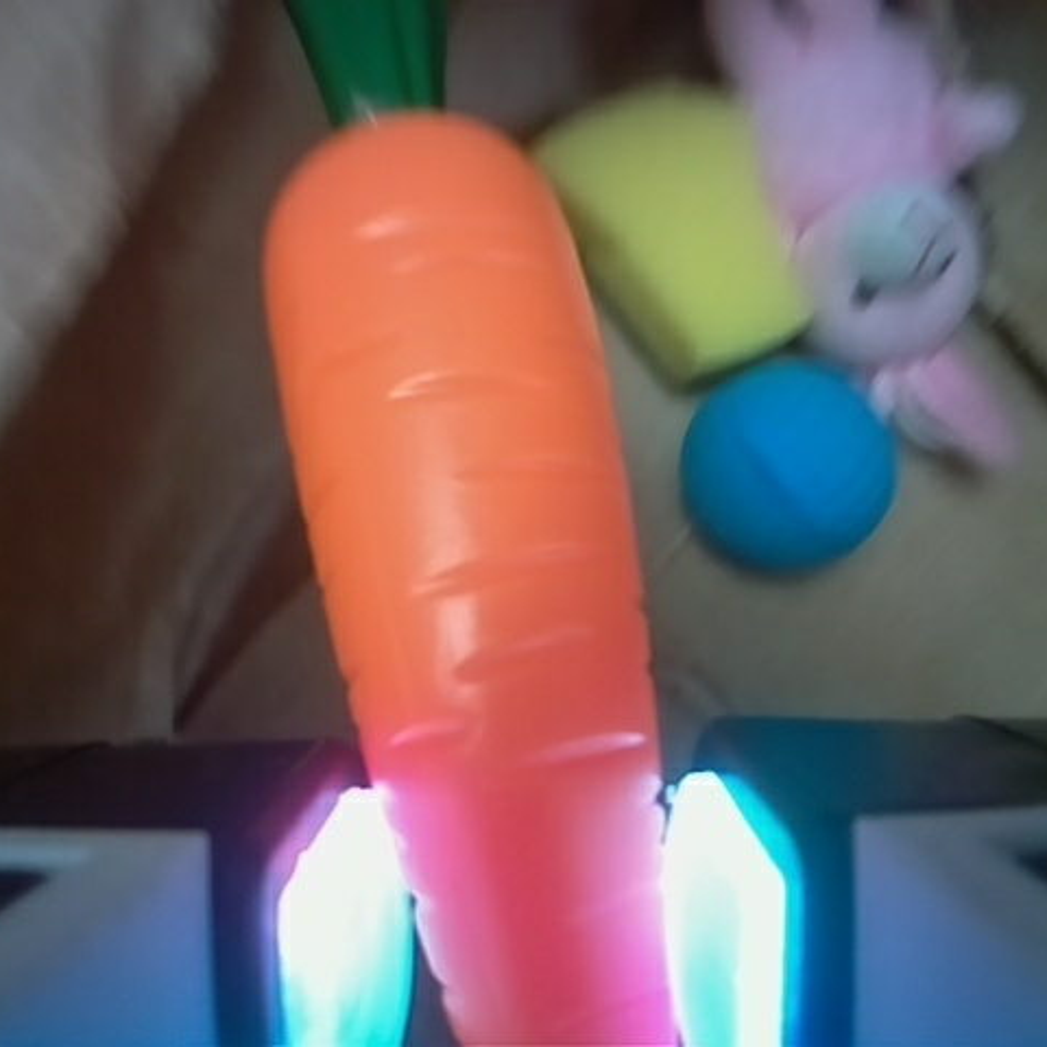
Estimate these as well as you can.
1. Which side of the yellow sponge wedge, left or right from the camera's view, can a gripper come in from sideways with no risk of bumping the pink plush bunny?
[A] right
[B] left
B
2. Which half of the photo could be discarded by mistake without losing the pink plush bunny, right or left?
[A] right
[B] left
B
